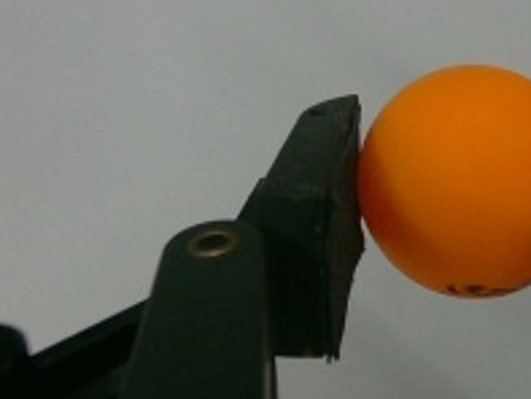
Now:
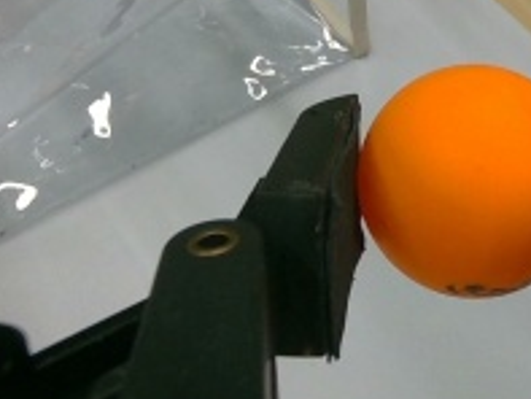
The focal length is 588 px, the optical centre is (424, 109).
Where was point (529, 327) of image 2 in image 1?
out of view
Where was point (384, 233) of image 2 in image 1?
on the gripper
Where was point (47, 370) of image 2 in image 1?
on the gripper
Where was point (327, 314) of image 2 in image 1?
on the gripper
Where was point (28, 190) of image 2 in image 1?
out of view
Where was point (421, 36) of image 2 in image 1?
out of view
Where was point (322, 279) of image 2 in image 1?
on the gripper
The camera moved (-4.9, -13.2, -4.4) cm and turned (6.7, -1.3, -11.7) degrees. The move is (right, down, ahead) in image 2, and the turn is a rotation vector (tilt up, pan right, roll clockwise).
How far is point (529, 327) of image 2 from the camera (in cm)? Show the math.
In image 1: out of view, so can't triangulate
Estimated depth ~ 29.0 cm
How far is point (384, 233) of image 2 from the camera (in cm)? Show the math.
In image 1: it moves with the camera, so can't triangulate
Estimated depth ~ 9.1 cm
